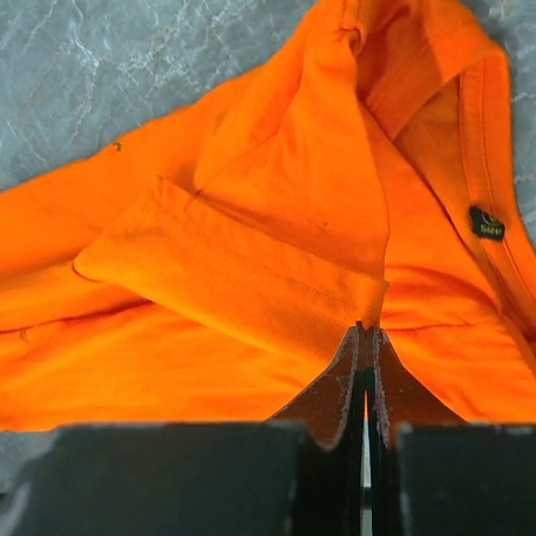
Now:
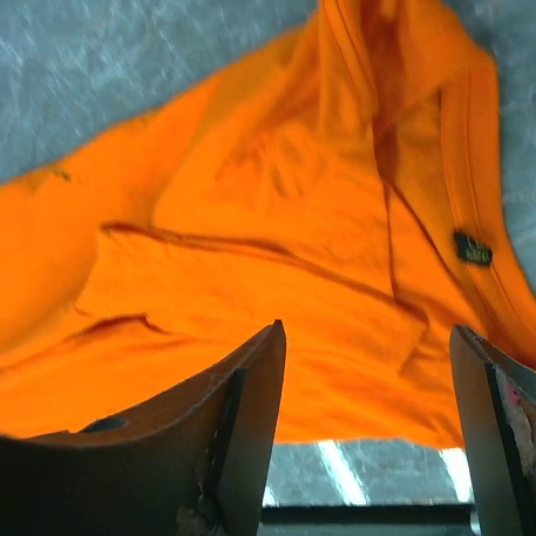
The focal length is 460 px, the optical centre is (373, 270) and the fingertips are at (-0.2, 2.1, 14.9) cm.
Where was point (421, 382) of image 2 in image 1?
[438, 350]
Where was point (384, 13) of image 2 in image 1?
[405, 7]
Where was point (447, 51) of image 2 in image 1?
[464, 43]
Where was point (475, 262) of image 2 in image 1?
[489, 237]
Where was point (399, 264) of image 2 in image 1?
[419, 239]
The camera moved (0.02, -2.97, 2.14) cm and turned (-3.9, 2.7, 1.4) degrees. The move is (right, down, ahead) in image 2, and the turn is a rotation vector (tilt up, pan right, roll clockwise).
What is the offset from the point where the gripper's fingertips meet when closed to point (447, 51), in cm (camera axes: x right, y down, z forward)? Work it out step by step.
Same point in image 1: (464, 43)
Lens distortion: small
Corrected for the turn = (464, 43) rotated by (3.9, -2.7, -1.4) degrees = (439, 3)
Parallax in y = 3 - 51 = -48 px
Pixels from centre = 3 - 270 = -267 px
Depth = (focal length * move down - pixels from centre * move ahead) / parallax = (460 * (-2.97) - (-267) * 2.14) / (-48) = (-1366.2 - (-571.38)) / (-48) = -794.82 / (-48) = 16.6 cm
Right of the camera = (x - centre x) * depth / focal length = (447 - 373) * 16.6 / 460 = 2.7 cm
Down from the camera = (y - centre y) * depth / focal length = (51 - 270) * 16.6 / 460 = -7.9 cm
From the fingertips = (right, down, depth) - fingertips = (2.7, -7.9, 16.6) - (-0.2, 2.1, 14.9) = (2.9, -10.0, 1.7) cm
Would the fingertips close on that exact spot? no
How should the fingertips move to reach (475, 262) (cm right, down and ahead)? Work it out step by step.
Same point in image 1: (489, 237)
Lens distortion: small
Corrected for the turn = (489, 237) rotated by (3.9, -2.7, -1.4) degrees = (466, 203)
Parallax in y = 203 - 262 = -59 px
Pixels from centre = 203 - 270 = -67 px
Depth = (focal length * move down - pixels from centre * move ahead) / parallax = (460 * (-2.97) - (-67) * 2.14) / (-59) = (-1366.2 - (-143.38)) / (-59) = -1222.82 / (-59) = 20.7 cm
Right of the camera = (x - centre x) * depth / focal length = (475 - 373) * 20.7 / 460 = 4.6 cm
Down from the camera = (y - centre y) * depth / focal length = (262 - 270) * 20.7 / 460 = -0.4 cm
From the fingertips = (right, down, depth) - fingertips = (4.6, -0.4, 20.7) - (-0.2, 2.1, 14.9) = (4.8, -2.5, 5.8) cm
Would the fingertips close on that exact spot? no
